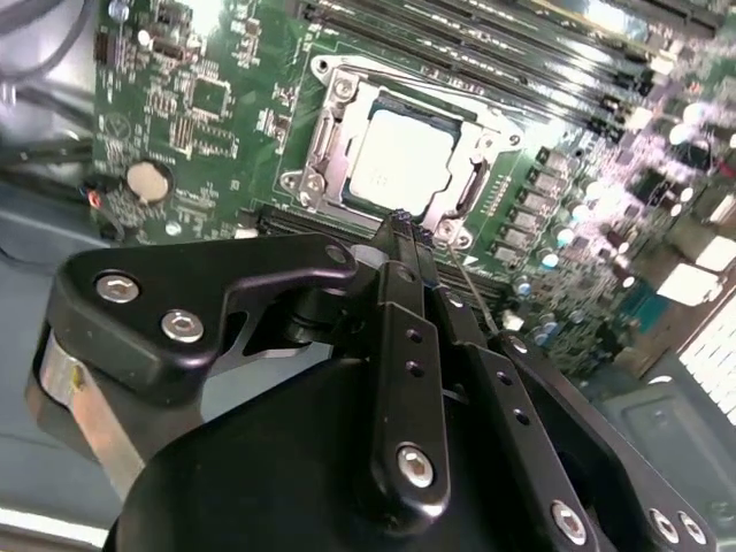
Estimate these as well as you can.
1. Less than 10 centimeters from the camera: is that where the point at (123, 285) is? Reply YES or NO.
YES
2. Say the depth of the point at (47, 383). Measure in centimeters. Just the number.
7.6
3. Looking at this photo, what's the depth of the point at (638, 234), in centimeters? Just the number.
23.4
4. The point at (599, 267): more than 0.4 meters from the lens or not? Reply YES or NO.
NO
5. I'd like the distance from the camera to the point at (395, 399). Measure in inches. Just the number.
2.8
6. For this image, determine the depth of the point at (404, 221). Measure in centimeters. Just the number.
16.1
